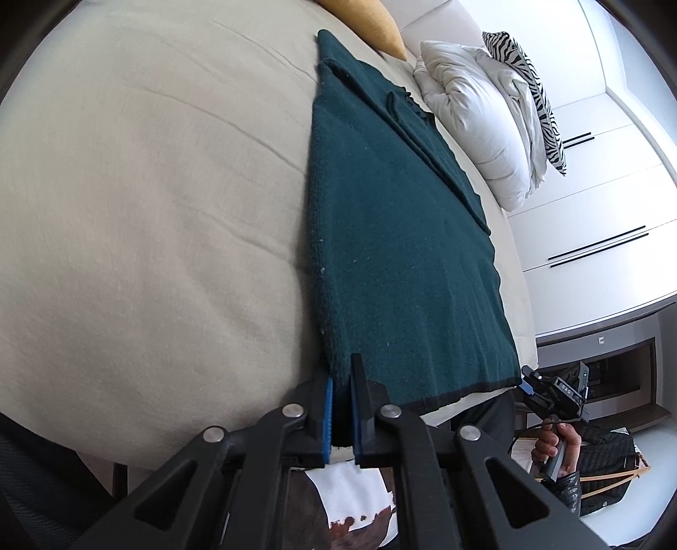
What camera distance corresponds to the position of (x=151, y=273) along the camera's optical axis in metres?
0.080

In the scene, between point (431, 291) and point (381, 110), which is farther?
point (381, 110)

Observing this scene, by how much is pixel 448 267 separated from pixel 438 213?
74 millimetres

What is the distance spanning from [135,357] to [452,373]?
222mm

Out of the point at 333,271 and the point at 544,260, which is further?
the point at 544,260

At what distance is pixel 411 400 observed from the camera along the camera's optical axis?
15.7cm

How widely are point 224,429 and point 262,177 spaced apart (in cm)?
12.1

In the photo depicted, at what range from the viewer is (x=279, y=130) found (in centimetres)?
14.5

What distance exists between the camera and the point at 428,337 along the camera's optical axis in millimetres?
193

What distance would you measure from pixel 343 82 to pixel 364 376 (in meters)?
0.304

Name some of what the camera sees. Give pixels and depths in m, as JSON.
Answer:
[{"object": "bed", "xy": [148, 212], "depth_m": 0.082}]

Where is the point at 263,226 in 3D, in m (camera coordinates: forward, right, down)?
(0.122, -0.037, -0.032)

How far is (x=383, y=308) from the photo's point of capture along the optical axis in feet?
0.546

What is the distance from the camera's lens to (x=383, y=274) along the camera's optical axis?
17.6 cm

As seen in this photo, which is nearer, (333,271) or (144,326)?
(144,326)

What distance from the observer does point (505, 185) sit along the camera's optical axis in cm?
75.4

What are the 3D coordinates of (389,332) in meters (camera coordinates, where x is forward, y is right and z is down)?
(0.164, 0.032, 0.027)

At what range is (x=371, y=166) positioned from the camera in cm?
20.9
